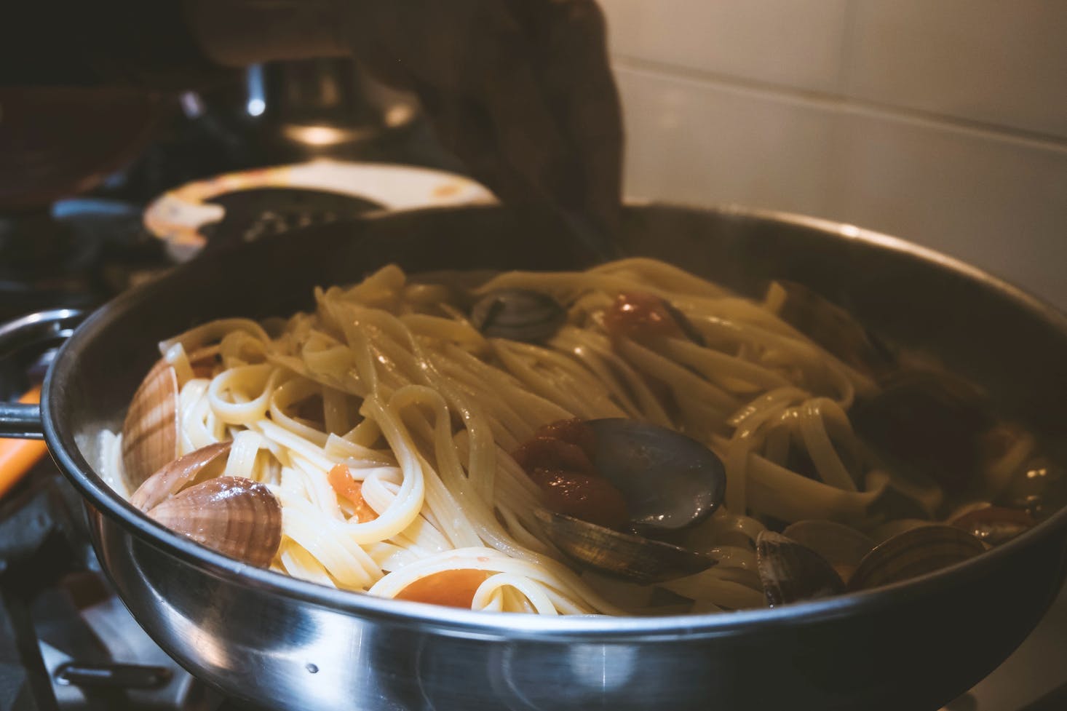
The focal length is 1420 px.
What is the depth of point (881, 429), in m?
0.450
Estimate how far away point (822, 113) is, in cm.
54.3
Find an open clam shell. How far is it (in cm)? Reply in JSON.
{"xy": [620, 550], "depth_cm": 35.7}
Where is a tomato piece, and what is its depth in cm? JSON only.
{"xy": [446, 587], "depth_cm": 37.7}
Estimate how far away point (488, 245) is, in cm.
55.3
